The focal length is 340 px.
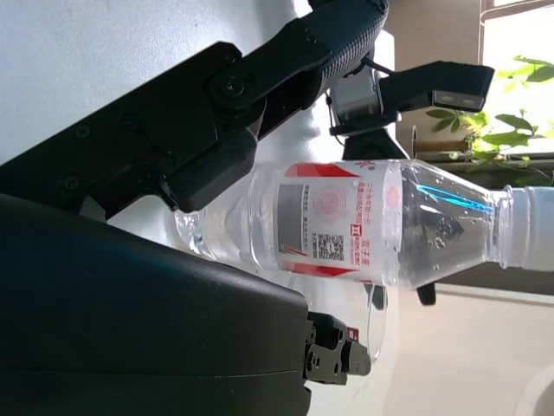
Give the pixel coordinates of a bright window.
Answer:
(519,25)

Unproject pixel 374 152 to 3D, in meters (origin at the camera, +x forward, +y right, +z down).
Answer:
(0.322, 0.085, -0.054)

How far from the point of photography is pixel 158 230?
0.171 meters

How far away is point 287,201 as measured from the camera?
0.472 ft

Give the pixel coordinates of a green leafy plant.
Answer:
[486, 120]

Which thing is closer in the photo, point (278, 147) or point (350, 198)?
point (350, 198)

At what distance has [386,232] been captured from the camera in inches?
5.10

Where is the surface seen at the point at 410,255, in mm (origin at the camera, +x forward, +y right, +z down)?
(130, 48, 18)

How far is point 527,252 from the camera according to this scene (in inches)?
4.81

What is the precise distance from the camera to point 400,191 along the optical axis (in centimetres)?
13.1

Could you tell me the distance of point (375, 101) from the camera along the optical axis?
12.07 inches

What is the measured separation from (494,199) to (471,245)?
20 millimetres

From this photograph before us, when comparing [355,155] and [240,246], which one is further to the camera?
[355,155]

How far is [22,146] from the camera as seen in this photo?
0.119 meters

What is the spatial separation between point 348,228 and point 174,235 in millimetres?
96

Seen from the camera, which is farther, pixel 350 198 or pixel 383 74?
pixel 383 74

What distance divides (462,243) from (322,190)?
2.26 inches

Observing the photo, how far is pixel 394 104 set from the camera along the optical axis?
29.9cm

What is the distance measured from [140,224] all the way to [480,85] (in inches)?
10.33
